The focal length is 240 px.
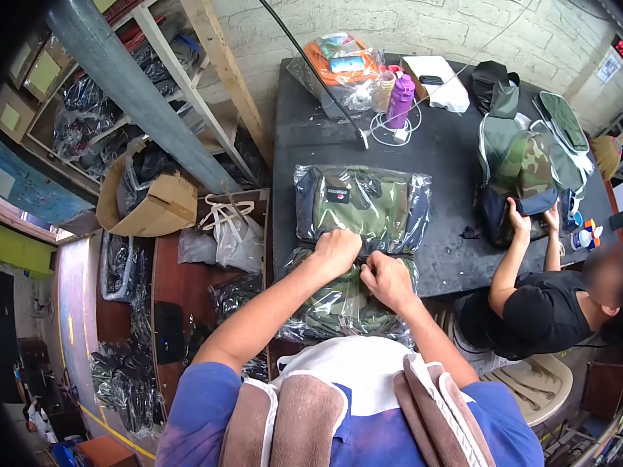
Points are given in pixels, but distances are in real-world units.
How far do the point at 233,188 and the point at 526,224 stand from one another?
1.124 meters

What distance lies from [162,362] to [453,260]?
4.372ft

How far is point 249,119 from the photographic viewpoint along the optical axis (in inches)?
39.46

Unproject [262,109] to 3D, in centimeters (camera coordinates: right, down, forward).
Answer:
(-32.9, -80.6, 138.3)

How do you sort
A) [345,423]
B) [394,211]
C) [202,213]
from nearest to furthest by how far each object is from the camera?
[345,423] < [394,211] < [202,213]

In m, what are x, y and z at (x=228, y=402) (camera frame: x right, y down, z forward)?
(-0.105, 0.201, 0.221)

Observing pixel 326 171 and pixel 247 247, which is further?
pixel 247 247

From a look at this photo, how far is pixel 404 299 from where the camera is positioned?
1.424ft

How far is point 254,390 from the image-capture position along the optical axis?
0.216 m

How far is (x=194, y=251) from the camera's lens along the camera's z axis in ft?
3.973

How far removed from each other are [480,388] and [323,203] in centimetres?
53.3

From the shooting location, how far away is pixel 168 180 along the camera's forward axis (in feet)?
2.449

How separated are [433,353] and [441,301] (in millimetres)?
688

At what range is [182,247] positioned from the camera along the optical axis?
117.4 cm

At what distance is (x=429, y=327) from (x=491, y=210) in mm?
440

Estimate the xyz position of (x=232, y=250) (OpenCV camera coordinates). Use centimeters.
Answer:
(-39.4, 8.3, 113.3)

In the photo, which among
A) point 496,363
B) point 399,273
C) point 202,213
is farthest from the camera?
point 202,213

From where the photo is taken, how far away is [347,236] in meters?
0.456

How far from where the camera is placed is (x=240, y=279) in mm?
1392

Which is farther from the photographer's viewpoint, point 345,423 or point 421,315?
point 421,315

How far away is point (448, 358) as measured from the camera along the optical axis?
1.171 feet

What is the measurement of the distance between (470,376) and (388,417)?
258mm
